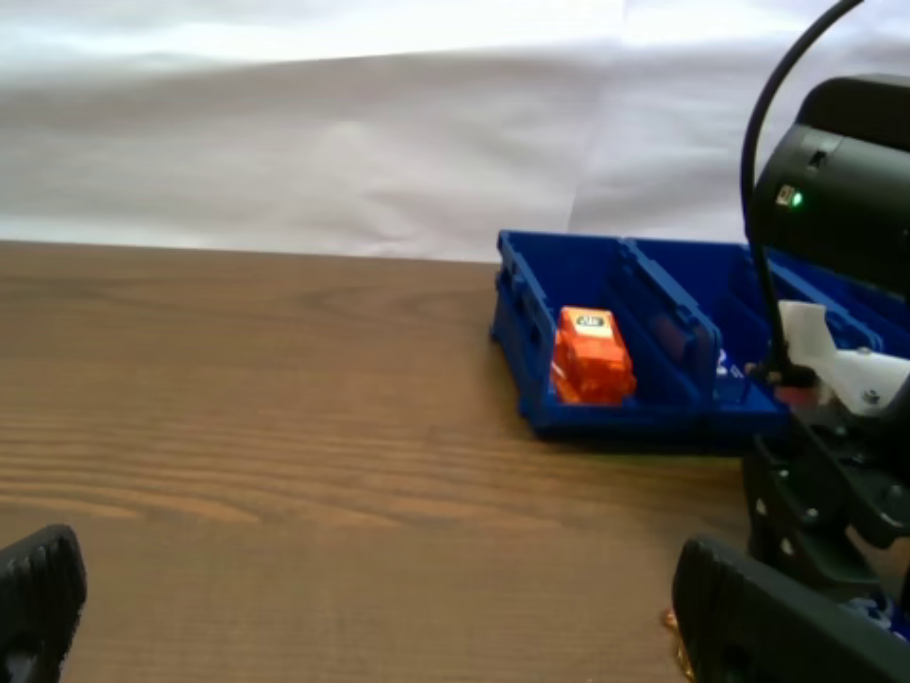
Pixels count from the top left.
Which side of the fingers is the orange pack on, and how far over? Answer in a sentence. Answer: In the left-right direction, the orange pack is displaced from the claw by 5.0 in right.
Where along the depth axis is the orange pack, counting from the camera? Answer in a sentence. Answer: Looking through the camera, the orange pack is about 15.5 in away.
